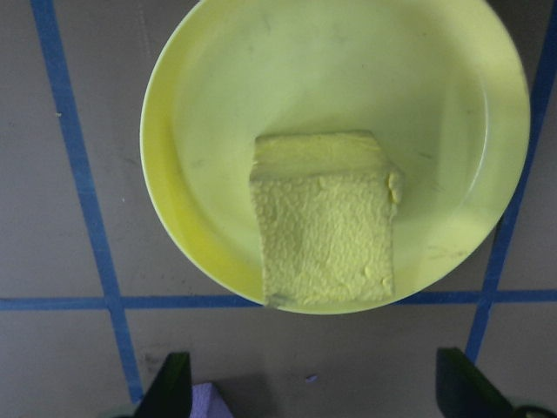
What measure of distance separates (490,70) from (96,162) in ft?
0.656

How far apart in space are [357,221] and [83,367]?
9.02 inches

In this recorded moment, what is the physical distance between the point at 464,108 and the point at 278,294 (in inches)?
5.10

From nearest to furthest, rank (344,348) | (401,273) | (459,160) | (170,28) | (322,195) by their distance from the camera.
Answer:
1. (322,195)
2. (170,28)
3. (459,160)
4. (401,273)
5. (344,348)

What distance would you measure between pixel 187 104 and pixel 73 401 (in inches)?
9.40

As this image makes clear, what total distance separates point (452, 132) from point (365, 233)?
86mm

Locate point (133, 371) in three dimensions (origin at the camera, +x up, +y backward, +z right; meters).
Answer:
(-0.113, -0.279, -0.103)

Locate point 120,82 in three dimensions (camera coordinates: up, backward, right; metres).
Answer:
(0.061, -0.193, -0.078)

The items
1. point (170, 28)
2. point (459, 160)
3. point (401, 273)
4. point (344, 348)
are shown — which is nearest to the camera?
point (170, 28)

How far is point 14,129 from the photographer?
20.2cm

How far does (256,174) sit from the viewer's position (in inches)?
6.13

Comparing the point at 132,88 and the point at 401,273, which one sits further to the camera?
the point at 401,273

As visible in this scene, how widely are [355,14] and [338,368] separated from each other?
0.735 feet

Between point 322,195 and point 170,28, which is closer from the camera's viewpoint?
point 322,195

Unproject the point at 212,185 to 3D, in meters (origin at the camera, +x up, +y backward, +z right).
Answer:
(0.012, -0.216, -0.037)

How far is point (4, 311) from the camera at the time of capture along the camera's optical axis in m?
0.253

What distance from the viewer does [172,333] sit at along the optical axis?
0.265m

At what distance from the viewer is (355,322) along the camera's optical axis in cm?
26.4

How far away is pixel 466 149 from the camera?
209 millimetres

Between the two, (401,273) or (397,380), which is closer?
(401,273)

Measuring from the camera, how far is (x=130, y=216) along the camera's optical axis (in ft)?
0.740

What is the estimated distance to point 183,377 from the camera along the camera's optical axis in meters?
0.134

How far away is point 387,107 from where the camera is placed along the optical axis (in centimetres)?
20.0
